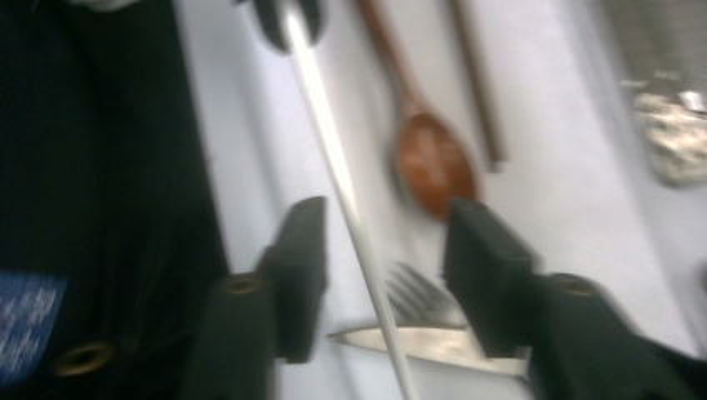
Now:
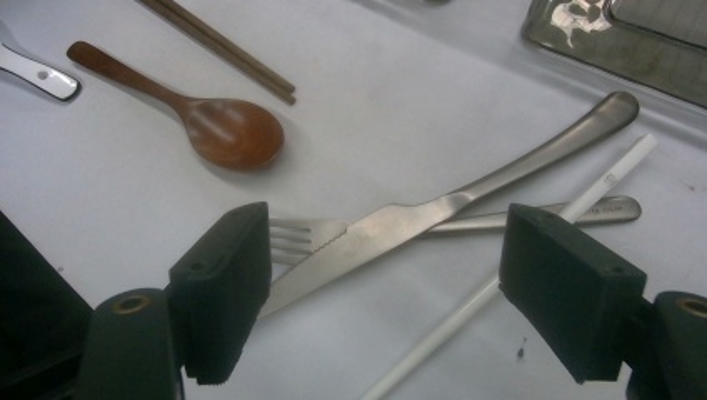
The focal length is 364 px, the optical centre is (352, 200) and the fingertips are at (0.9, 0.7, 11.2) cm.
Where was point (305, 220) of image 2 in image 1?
[442, 293]
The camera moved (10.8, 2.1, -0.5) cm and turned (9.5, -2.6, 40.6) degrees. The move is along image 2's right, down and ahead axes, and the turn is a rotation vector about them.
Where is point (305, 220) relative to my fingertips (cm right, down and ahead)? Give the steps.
Same point in image 1: (442, 293)
Lens distortion: small
Corrected for the turn = (442, 293) rotated by (-9.5, 2.6, -40.6) degrees = (525, 264)
Shift in x = 525 - 305 = 220 px
Pixels from centre = 525 - 352 = 173 px
Depth = (focal length * move right - pixels from centre * move ahead) / shift = (364 * 10.8 - 173 * (-0.5)) / 220 = (3931.2 - (-86.5)) / 220 = 4017.7 / 220 = 18.3 cm
Right of the camera = (x - centre x) * depth / focal length = (305 - 352) * 18.3 / 364 = -2.4 cm
Down from the camera = (y - centre y) * depth / focal length = (220 - 200) * 18.3 / 364 = 1.0 cm
Offset = (right, down, depth) - fingertips = (-2.4, 1.0, 18.3) - (0.9, 0.7, 11.2) = (-3.3, 0.3, 7.1) cm
Between the fingers? no
